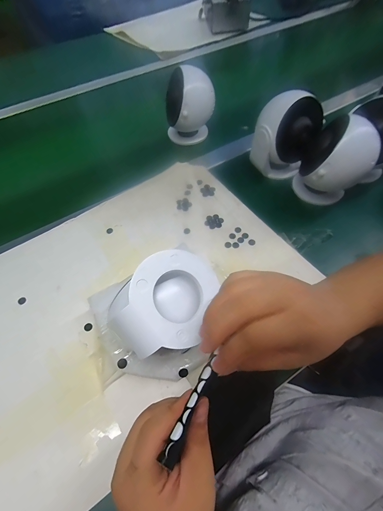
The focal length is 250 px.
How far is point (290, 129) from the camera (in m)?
0.377
